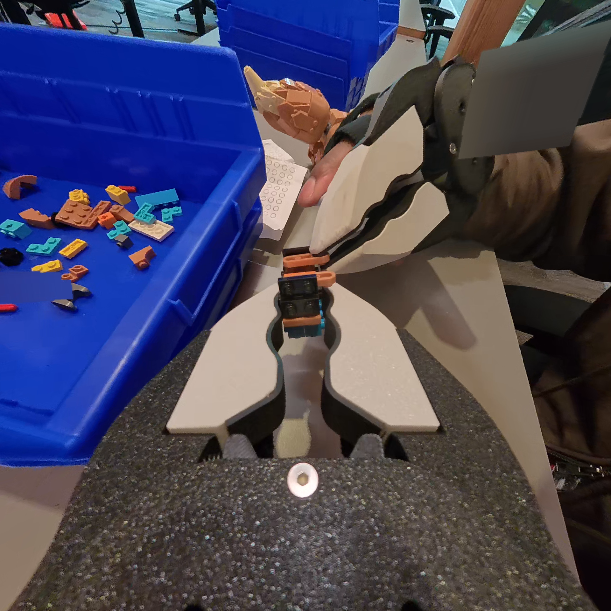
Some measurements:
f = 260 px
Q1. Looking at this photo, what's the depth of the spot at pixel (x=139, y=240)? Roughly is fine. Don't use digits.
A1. twenty centimetres

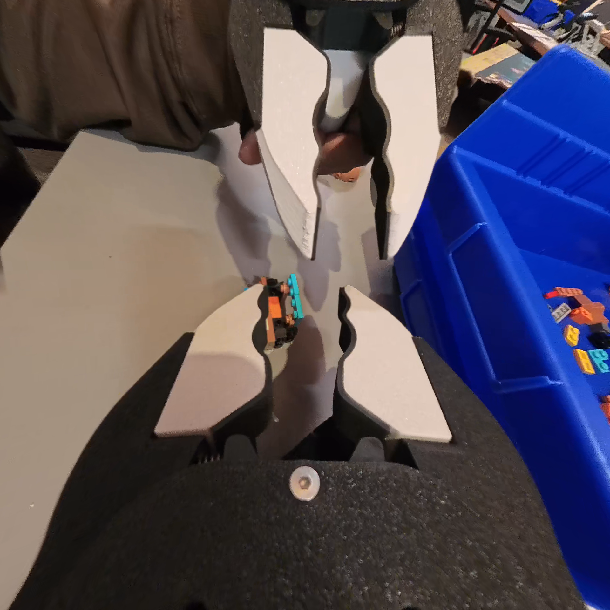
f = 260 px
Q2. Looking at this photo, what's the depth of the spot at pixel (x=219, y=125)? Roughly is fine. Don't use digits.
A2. twenty-four centimetres

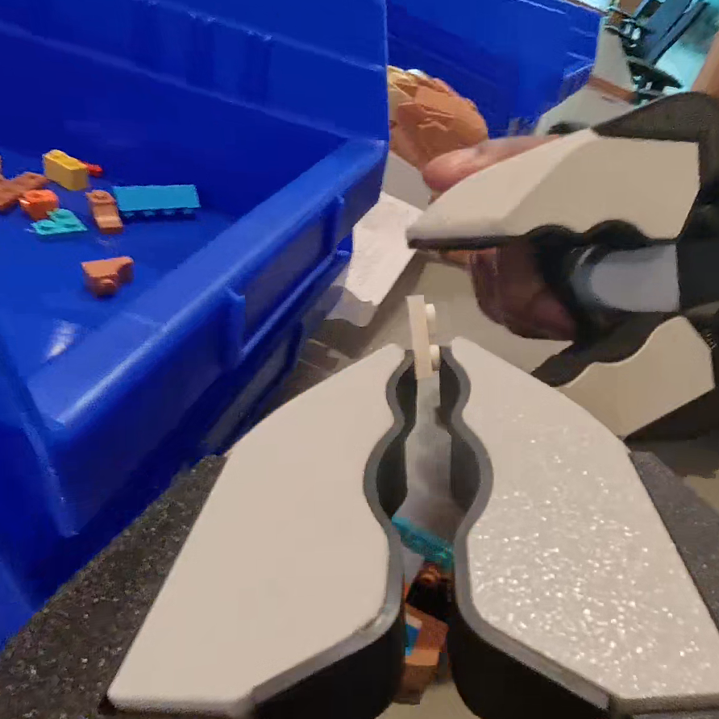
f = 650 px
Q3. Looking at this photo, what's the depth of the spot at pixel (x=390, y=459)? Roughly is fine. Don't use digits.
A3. ten centimetres

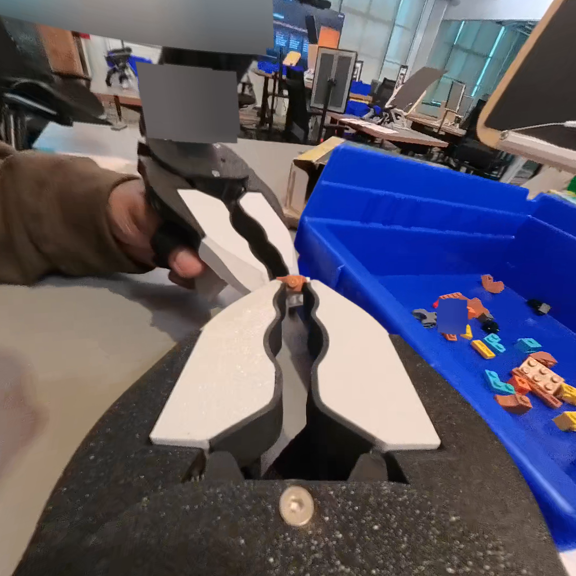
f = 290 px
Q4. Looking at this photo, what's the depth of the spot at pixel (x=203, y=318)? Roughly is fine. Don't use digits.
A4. twenty-six centimetres

